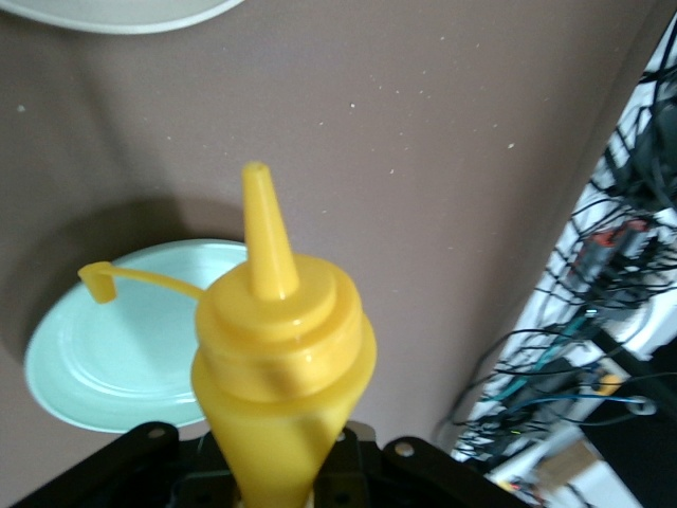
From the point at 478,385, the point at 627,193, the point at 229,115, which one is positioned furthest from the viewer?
the point at 478,385

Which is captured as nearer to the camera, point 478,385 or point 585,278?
point 585,278

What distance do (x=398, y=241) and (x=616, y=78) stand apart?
25.2 centimetres

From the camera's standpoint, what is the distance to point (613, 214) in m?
0.561

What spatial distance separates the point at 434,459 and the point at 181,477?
0.063 m

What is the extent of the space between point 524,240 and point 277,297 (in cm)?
45.8

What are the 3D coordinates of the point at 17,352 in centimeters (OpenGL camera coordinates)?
(-21.5, -6.4, -26.9)

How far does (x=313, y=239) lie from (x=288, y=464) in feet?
0.794

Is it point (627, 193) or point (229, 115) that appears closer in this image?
point (229, 115)

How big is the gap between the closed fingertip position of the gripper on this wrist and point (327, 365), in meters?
0.084

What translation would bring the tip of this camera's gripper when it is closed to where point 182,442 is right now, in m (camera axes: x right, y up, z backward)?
(-0.032, 0.009, 0.054)

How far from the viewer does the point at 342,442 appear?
0.114 metres

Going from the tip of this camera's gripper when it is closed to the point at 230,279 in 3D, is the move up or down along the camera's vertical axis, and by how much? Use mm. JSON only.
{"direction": "up", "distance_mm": 54}

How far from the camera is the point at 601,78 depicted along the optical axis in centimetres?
36.7

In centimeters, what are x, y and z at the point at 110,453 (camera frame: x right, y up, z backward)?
(-5.6, -4.8, -9.9)

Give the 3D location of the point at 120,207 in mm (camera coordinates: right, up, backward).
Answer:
(-130, 28, -239)

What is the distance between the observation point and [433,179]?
0.348m

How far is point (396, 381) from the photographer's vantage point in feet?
1.853

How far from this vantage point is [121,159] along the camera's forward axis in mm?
224

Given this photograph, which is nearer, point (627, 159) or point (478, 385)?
point (627, 159)

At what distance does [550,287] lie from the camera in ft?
2.015

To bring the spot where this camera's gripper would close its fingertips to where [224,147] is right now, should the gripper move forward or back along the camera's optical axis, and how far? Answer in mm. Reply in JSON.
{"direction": "forward", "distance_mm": 83}

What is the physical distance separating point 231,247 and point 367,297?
0.187 metres

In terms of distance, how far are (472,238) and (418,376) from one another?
24.9cm

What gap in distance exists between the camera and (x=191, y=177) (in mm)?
249

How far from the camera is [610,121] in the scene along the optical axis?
412mm

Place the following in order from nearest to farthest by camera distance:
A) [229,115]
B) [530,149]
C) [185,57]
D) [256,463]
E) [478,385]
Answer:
[256,463] < [185,57] < [229,115] < [530,149] < [478,385]
